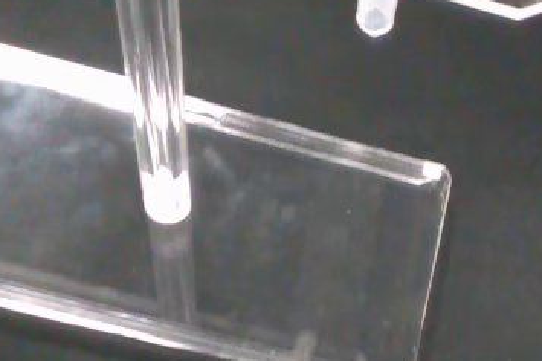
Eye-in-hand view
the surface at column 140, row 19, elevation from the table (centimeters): 10.6
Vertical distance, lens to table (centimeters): 30.7
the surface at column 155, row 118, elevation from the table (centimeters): 6.5
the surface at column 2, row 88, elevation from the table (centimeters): 0.0
